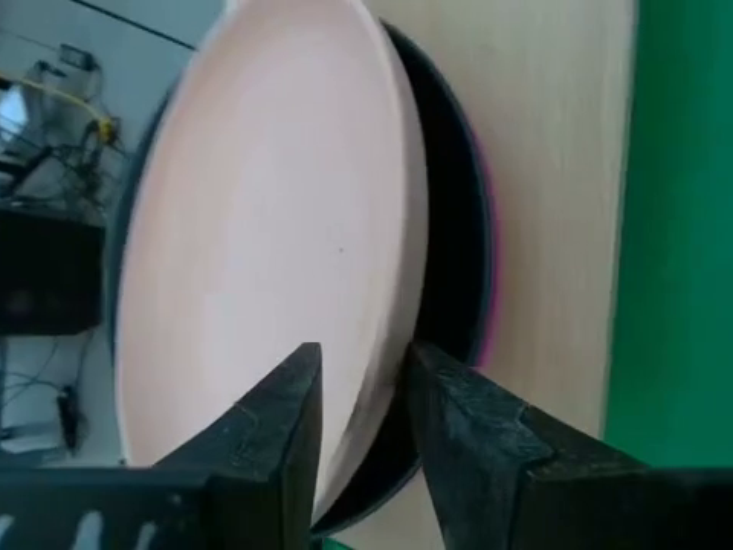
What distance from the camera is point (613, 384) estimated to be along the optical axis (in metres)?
0.279

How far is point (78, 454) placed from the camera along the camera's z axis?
2.139 m

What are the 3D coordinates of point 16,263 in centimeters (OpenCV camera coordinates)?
(-133.9, -4.4, 177.7)

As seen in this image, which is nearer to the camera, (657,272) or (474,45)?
(474,45)

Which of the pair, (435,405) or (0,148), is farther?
(0,148)

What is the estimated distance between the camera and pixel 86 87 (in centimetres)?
233.6

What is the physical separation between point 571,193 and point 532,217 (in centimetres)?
1.4

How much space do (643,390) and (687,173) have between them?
11.5cm

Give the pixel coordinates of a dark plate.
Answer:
[449, 229]

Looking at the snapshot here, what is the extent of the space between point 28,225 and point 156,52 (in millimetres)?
875

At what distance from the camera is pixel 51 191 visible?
7.510 ft

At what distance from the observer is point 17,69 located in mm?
2789

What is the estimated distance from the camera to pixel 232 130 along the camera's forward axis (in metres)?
0.207

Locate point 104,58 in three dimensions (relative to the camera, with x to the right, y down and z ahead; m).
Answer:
(-1.243, -1.026, 2.248)

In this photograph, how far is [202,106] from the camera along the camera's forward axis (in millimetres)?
212

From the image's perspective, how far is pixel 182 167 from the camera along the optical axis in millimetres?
222

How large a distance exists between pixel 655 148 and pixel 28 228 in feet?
7.008
